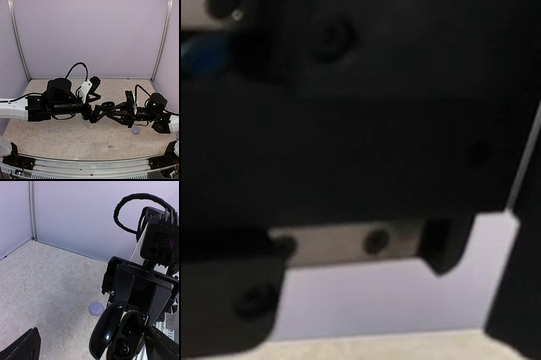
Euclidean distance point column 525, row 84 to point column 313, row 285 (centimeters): 65.2
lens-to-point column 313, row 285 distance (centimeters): 79.3
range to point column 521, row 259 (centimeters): 16.8
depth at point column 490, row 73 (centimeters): 14.8
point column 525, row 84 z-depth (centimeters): 15.3
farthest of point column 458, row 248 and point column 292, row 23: point column 458, row 248
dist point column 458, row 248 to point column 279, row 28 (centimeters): 6.4
